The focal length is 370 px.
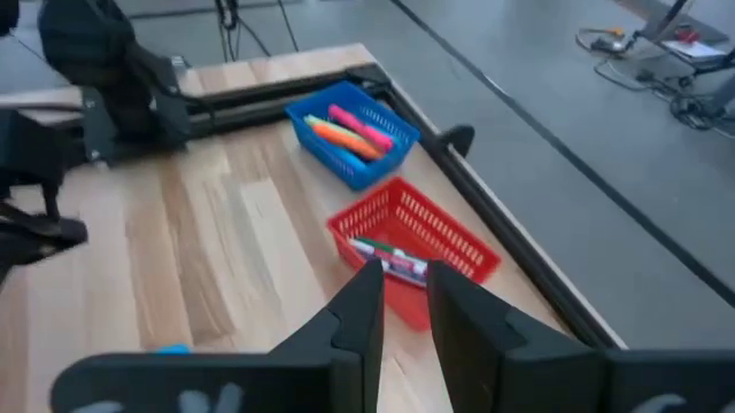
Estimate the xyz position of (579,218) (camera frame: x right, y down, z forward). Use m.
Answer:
(0.964, 0.048, 1.693)

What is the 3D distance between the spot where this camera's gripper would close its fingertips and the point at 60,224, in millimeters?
272

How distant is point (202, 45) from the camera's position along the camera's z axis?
7.247 ft

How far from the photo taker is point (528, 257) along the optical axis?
43.4cm

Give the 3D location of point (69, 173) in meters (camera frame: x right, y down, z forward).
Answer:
(-0.371, -0.043, 0.458)

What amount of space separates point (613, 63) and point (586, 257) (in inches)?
75.04

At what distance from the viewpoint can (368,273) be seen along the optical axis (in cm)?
9.5

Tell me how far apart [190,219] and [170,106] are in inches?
6.75

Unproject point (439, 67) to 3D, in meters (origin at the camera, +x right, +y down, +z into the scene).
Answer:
(0.451, -0.898, 2.366)

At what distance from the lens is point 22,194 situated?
16.77 inches

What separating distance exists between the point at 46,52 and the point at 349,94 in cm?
34.2

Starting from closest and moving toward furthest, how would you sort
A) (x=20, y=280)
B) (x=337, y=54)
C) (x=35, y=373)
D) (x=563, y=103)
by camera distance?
(x=35, y=373) → (x=20, y=280) → (x=337, y=54) → (x=563, y=103)

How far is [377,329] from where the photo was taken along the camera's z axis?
0.075m

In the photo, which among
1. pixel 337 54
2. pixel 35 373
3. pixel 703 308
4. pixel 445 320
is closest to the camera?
pixel 445 320

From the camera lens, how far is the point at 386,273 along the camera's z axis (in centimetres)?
41.6

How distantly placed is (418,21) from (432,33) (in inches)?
7.55

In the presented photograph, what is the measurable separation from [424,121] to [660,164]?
2.091 meters

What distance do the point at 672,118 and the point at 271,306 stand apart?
2.866m

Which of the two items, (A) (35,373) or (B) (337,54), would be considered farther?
(B) (337,54)

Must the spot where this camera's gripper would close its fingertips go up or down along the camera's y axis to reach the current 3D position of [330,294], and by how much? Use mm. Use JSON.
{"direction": "down", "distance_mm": 73}

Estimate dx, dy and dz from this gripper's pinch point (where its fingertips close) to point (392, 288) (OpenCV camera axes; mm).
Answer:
(15, 68, 294)

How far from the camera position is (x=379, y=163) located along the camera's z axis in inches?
18.27

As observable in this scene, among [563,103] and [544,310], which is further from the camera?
[563,103]

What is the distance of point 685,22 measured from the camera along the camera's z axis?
2783 millimetres

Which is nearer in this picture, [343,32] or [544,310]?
[544,310]

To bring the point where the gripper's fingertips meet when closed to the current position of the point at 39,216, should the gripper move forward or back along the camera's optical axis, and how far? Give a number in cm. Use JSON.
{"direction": "forward", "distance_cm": 14.0}

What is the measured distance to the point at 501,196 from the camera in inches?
67.56
